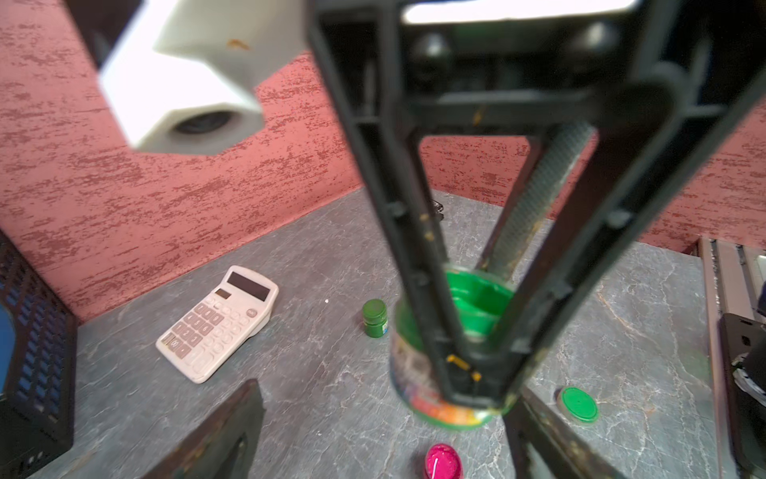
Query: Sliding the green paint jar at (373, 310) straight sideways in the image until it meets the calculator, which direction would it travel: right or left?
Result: left
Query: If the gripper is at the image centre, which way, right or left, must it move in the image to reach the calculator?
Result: left
